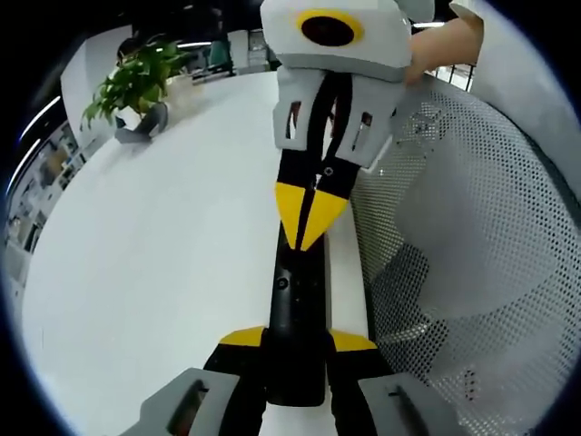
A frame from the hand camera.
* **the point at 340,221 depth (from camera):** 19 centimeters
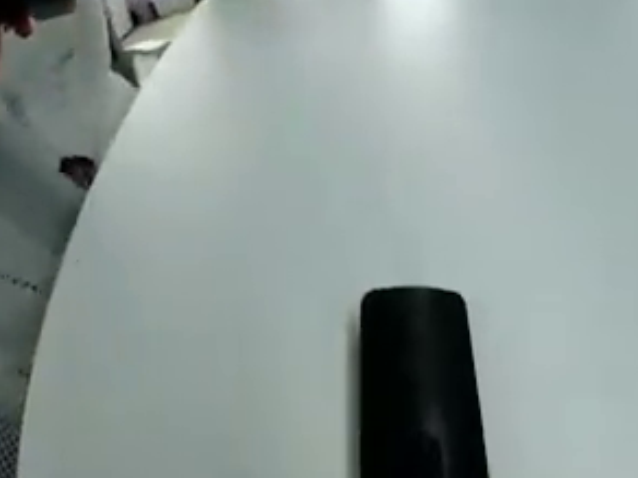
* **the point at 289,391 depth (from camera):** 16 centimeters
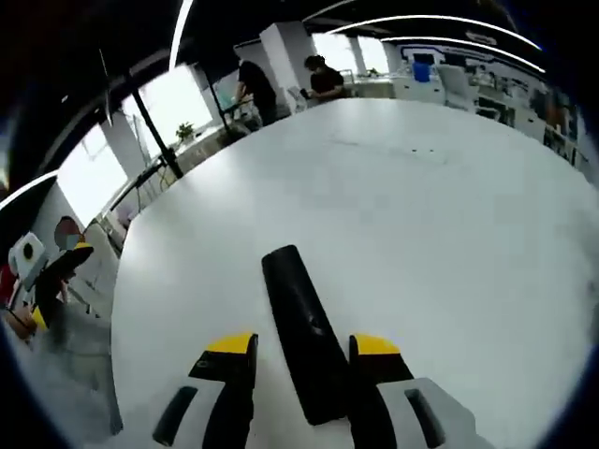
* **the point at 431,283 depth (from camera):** 13 centimeters
